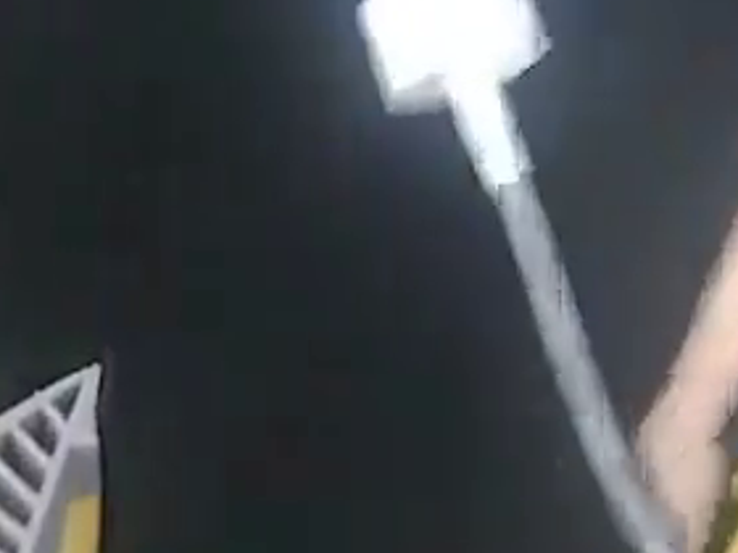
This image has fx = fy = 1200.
<question>Tell me how far into the scene the surface at column 325, row 19 sits, measured from the camera. Report lengths in inches.</question>
<answer>8.2 inches</answer>
<question>What is the distance between the camera and the surface at column 222, row 433? Report lengths in inches.</question>
<answer>7.5 inches</answer>
<question>Estimate how far the surface at column 560, row 93 lies from the surface at column 697, row 462 in the physical scene. Report lengths in inches.</question>
<answer>2.5 inches</answer>
<question>What's the z-distance of the surface at column 697, row 462 from the camera? Report lengths in inches.</question>
<answer>7.8 inches</answer>
<question>Is the surface at column 560, row 93 nearer than 6.3 inches to the camera or not? Reply YES or NO.</question>
<answer>NO</answer>
<question>How much distance separates the camera from the surface at column 141, row 272? Report lengths in inches.</question>
<answer>7.7 inches</answer>
<question>Tell me the distance from the camera to the surface at column 678, row 3. Report lengths in inches.</question>
<answer>8.4 inches</answer>
<question>What's the range from the camera to the surface at column 333, row 369? Report lengths in inches.</question>
<answer>7.7 inches</answer>
